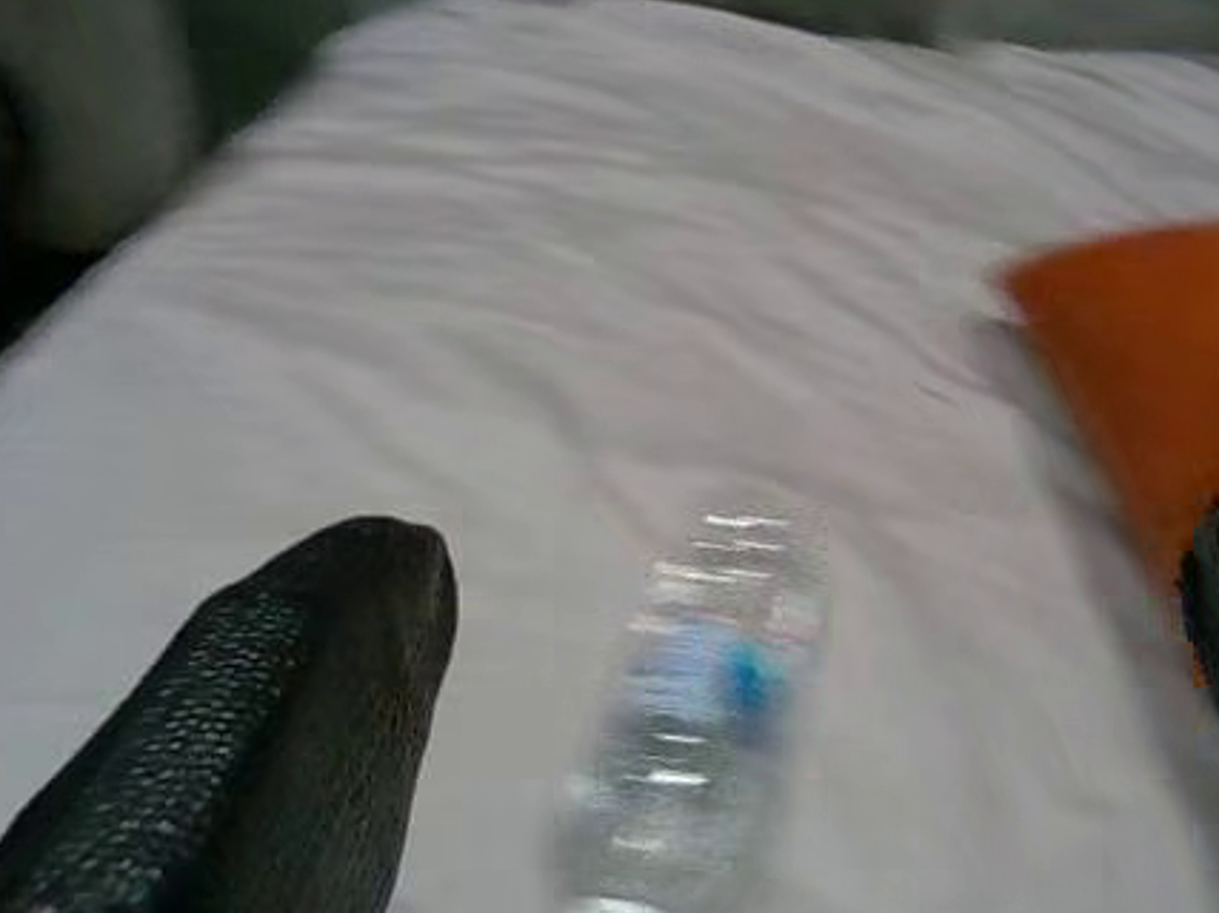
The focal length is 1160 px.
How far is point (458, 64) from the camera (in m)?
0.918
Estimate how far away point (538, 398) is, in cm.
58.0
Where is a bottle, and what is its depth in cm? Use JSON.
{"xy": [686, 731], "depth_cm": 42.7}
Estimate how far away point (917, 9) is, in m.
1.023
